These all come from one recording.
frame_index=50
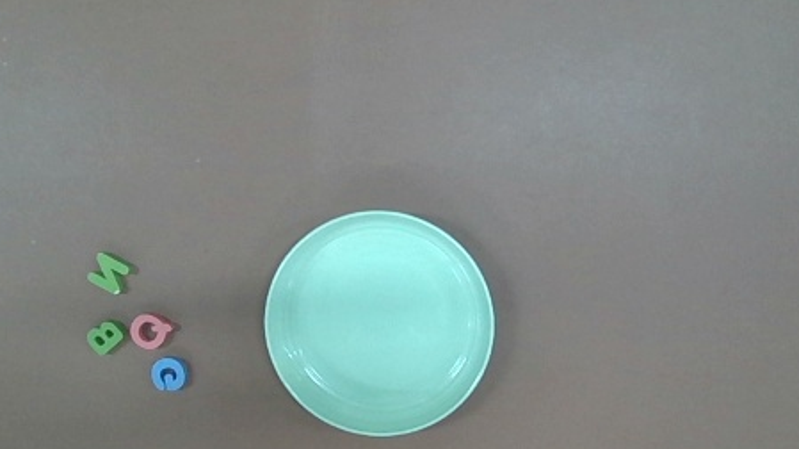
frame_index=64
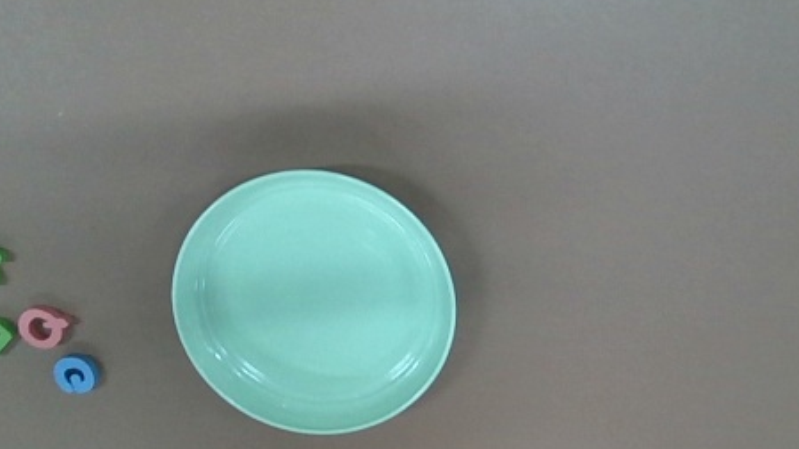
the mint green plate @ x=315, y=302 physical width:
19.8 cm.
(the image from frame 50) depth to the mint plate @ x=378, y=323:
61.7 cm.
